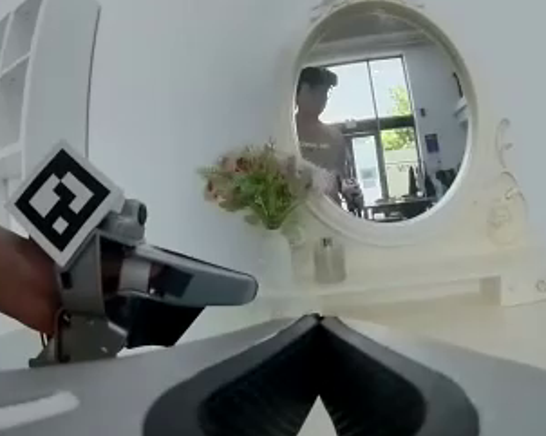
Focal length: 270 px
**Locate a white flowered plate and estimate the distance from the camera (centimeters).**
white flowered plate not found

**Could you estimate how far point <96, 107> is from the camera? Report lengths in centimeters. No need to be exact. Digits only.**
88

